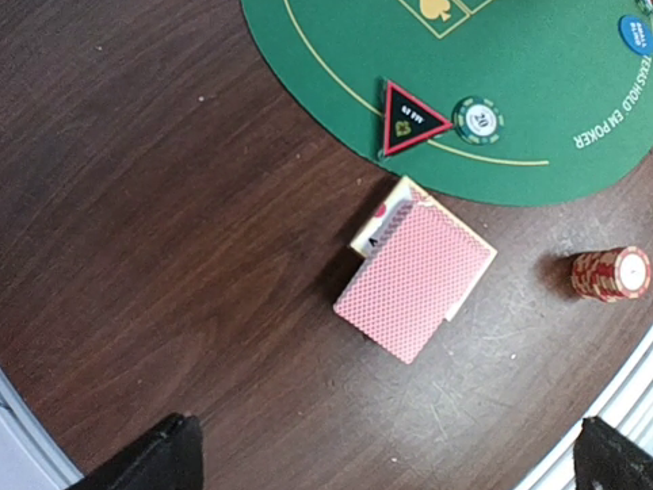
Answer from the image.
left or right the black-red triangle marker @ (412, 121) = Right.
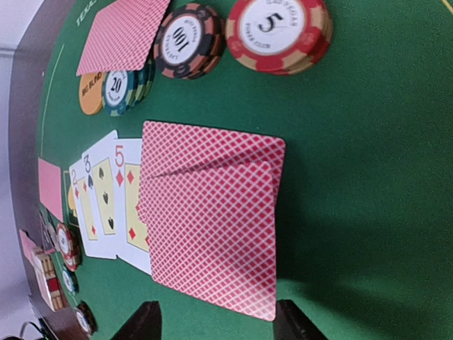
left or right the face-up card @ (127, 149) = Left.
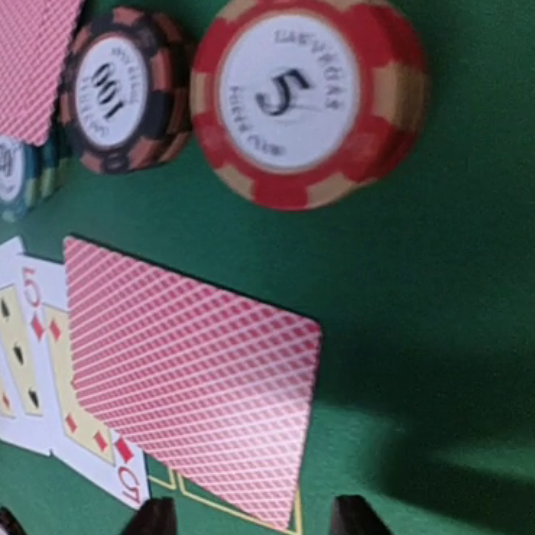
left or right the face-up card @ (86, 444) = Left.
